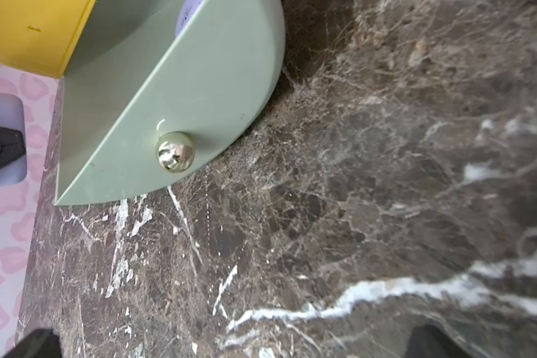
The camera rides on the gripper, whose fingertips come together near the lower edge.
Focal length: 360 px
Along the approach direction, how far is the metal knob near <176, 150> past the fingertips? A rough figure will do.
approx. 12 cm

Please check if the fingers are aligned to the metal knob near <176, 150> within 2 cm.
no

